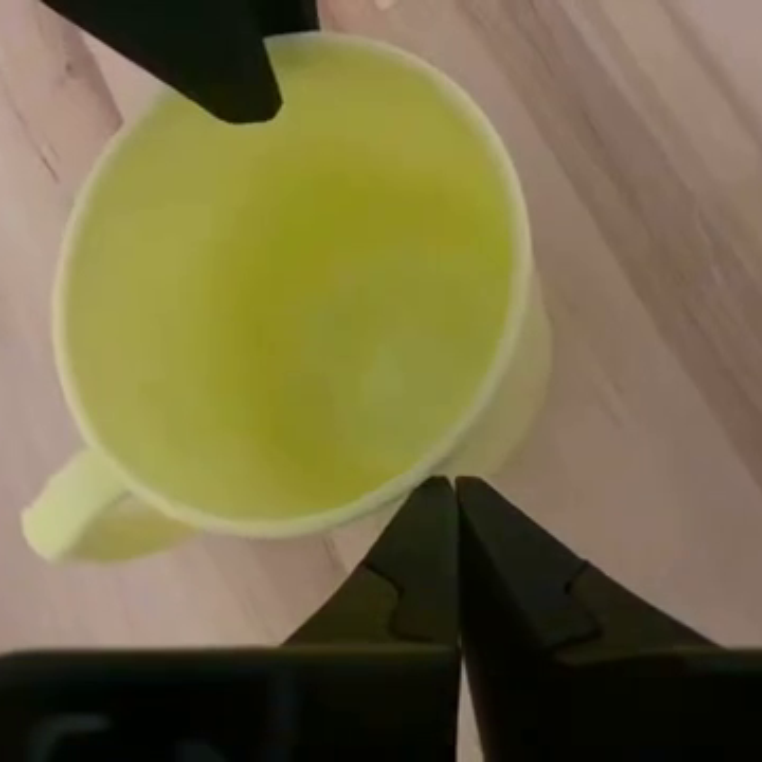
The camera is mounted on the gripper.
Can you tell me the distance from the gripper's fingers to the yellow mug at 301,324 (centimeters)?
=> 8.3 centimeters
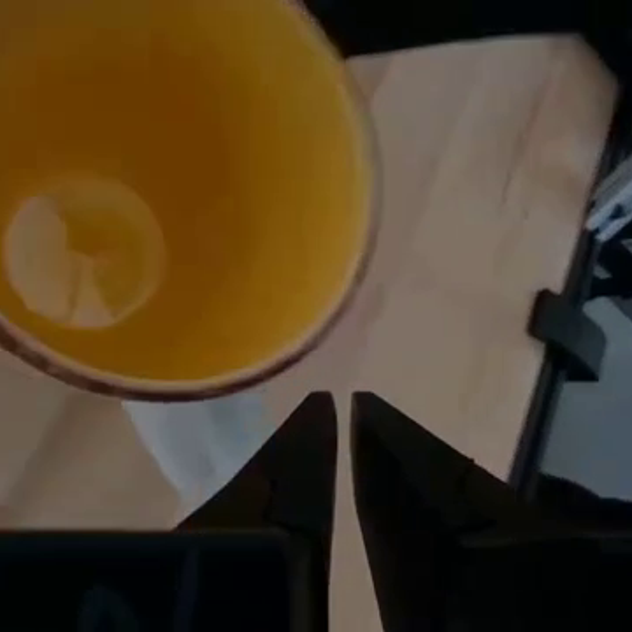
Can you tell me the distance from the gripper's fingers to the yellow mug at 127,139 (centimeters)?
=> 9.5 centimeters
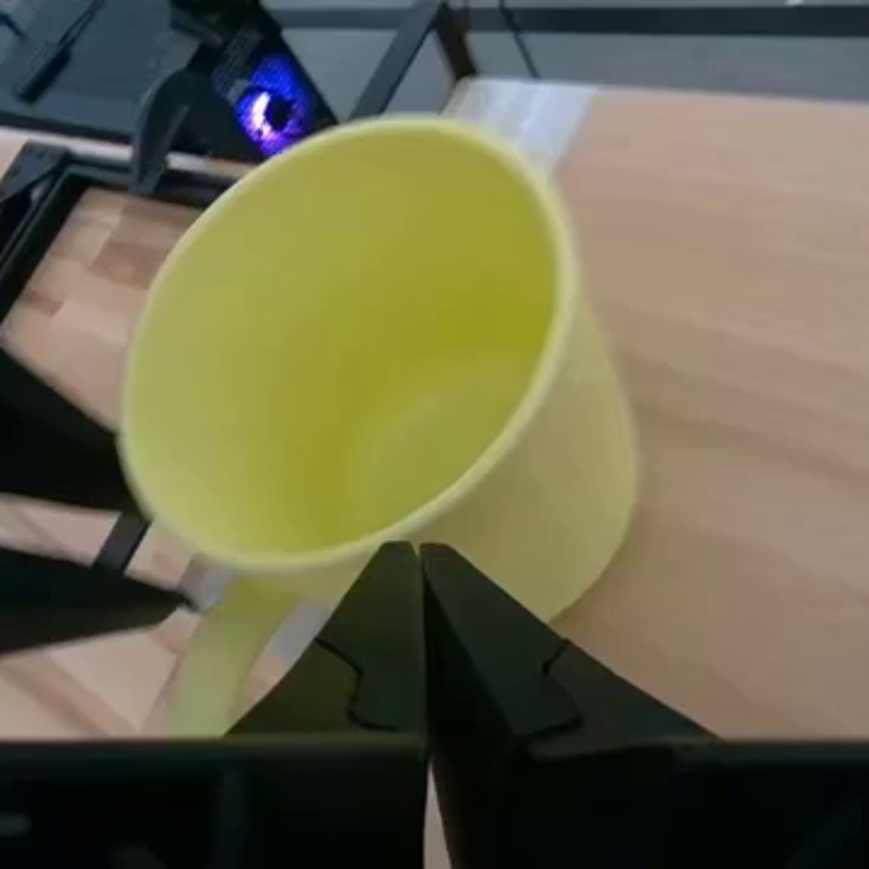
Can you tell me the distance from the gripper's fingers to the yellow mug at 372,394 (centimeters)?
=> 9.0 centimeters
